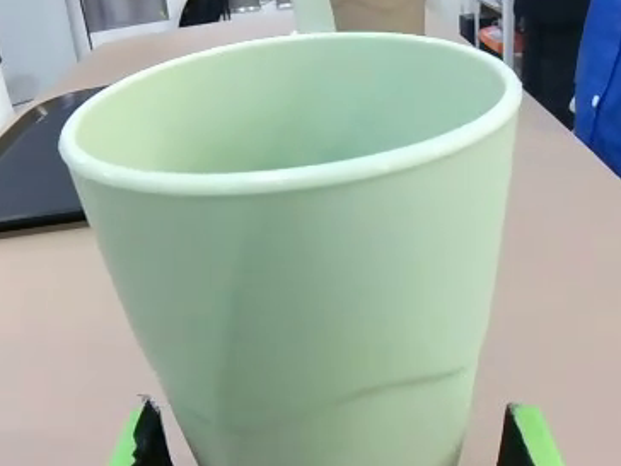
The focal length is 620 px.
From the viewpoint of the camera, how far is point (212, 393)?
0.10 m

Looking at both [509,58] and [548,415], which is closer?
[548,415]

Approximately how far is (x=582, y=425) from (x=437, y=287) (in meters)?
0.18

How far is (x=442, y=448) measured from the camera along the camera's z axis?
11.8cm

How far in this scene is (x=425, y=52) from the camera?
12.0 centimetres

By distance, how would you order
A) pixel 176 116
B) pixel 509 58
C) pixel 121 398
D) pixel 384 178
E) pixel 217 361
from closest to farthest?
pixel 384 178 → pixel 217 361 → pixel 176 116 → pixel 121 398 → pixel 509 58

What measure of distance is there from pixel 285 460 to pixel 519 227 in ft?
0.96

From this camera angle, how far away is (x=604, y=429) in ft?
0.74

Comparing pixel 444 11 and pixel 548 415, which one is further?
pixel 444 11

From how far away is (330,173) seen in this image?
7.3 centimetres

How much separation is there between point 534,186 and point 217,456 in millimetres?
349

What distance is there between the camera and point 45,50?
403.0cm

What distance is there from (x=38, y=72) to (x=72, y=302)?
14.300ft

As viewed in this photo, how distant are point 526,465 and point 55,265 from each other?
13.63 inches

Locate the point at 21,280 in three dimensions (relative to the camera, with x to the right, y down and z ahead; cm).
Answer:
(-18.7, 3.0, 37.1)

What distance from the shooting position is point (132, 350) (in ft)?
0.99

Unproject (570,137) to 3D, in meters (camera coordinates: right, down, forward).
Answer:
(0.215, -0.081, 0.479)

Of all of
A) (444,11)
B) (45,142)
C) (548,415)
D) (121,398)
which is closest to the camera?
(548,415)

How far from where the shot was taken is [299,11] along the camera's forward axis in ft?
2.84

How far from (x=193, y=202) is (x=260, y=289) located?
16 mm

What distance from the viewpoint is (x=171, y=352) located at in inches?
3.93

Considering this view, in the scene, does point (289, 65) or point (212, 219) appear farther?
point (289, 65)

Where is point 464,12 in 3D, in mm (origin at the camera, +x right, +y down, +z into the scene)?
(1036, -1496, 3927)
